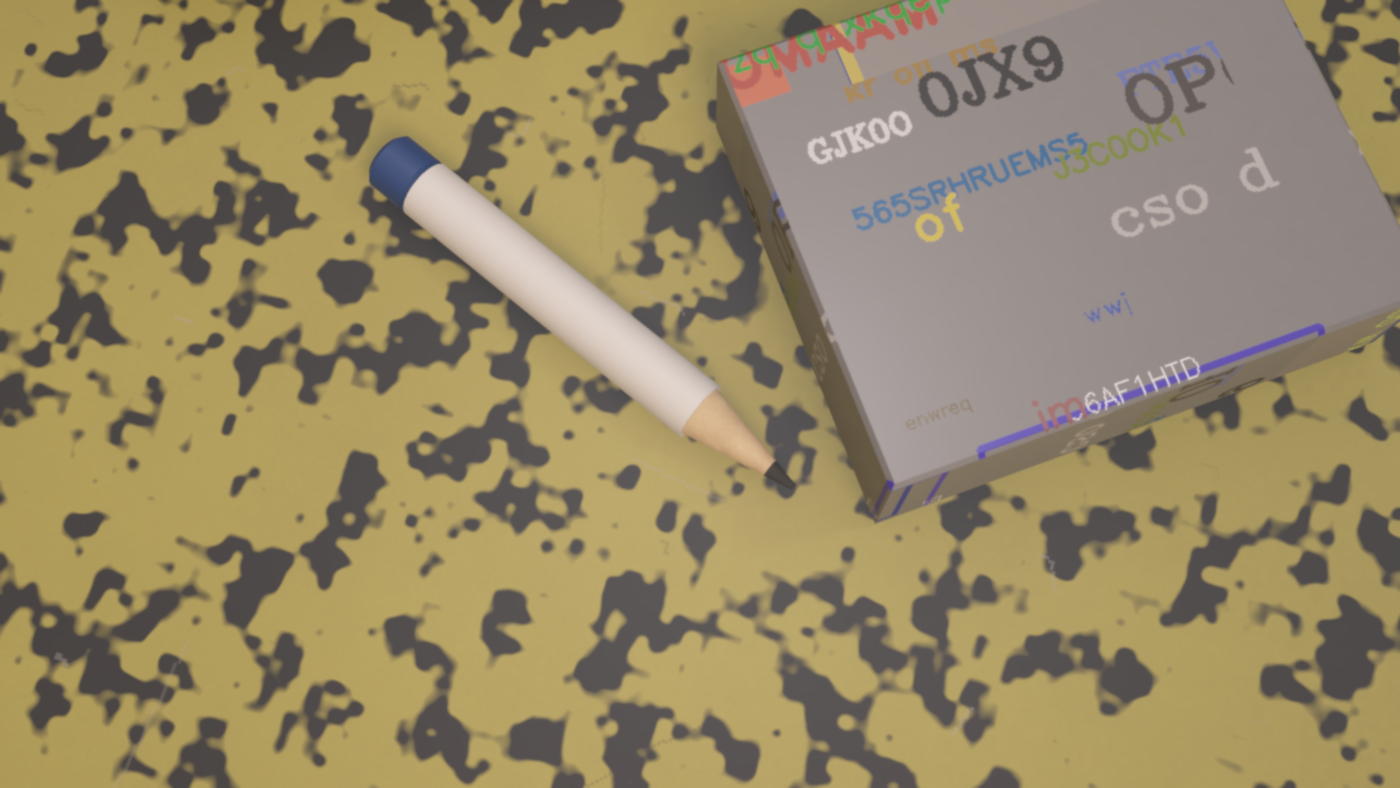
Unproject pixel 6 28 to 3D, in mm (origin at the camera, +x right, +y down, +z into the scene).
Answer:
(-122, -64, 293)

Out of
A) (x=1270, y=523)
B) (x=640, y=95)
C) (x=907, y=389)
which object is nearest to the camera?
(x=907, y=389)

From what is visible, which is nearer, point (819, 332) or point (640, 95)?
point (819, 332)

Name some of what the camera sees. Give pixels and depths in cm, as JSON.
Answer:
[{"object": "pen", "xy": [566, 303], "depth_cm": 26.8}]

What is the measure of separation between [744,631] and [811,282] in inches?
2.23

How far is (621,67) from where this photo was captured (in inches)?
11.44

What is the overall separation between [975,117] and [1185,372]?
2.00 inches

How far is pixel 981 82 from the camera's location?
0.261 m

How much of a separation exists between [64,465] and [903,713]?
0.141 m

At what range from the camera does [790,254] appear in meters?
0.258

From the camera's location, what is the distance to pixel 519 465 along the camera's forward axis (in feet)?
0.890

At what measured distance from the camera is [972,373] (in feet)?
0.814

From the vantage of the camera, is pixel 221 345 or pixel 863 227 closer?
pixel 863 227

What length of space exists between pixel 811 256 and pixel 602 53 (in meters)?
0.064

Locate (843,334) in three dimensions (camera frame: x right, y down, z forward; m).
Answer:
(0.022, -0.009, 0.250)

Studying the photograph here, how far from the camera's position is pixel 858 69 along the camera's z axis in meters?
0.262

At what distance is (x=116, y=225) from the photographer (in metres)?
0.283

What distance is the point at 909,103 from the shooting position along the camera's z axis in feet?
0.853
